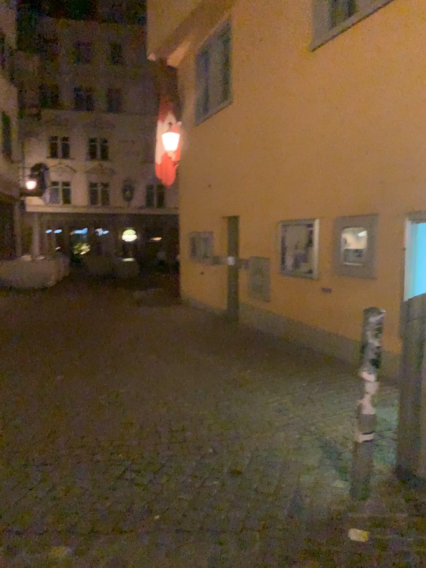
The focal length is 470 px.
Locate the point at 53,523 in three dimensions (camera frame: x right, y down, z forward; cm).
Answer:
(-87, 135, 261)

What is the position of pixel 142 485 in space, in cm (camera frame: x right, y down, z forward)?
(-44, 132, 300)

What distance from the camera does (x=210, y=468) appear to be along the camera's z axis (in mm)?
3213

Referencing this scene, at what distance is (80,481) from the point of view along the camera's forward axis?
3.06 m

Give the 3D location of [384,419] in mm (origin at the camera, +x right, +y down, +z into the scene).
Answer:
(1312, 1082, 3621)

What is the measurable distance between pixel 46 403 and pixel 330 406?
2.65 m

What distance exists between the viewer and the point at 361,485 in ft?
9.77

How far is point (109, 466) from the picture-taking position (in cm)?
327

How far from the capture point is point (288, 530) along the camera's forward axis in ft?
8.31

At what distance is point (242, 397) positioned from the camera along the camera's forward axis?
4.70m

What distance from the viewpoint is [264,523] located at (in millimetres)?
2590

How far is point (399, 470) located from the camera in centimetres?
299

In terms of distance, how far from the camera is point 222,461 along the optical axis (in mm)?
3309

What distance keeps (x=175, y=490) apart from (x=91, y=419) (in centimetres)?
142
